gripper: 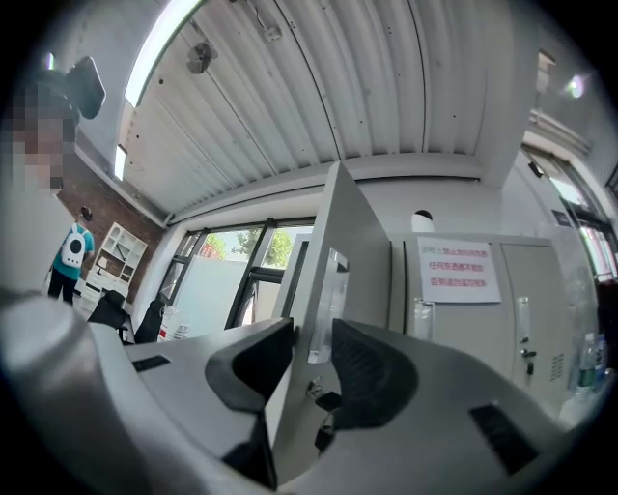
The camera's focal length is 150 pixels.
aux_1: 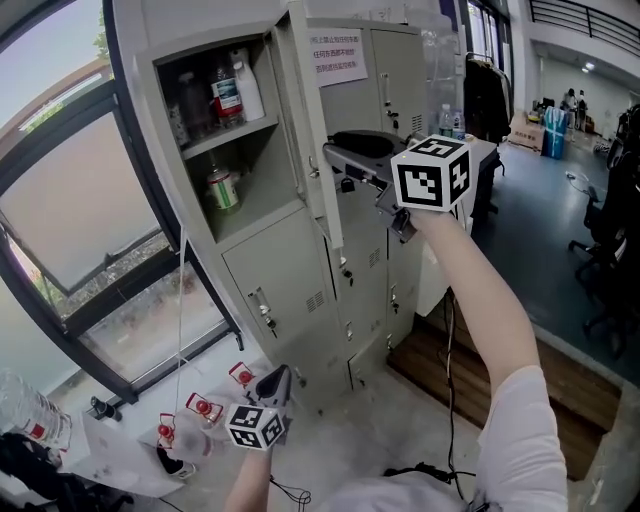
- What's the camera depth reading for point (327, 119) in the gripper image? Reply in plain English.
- That's 0.92 m.
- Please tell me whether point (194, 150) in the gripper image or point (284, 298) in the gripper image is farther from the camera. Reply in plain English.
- Point (194, 150) in the gripper image is the farther one.
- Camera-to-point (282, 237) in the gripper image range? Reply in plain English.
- I'd say 1.67 m.
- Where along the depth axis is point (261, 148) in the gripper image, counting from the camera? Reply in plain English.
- That's 1.24 m.
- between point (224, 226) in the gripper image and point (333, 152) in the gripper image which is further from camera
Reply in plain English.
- Probably point (224, 226) in the gripper image.
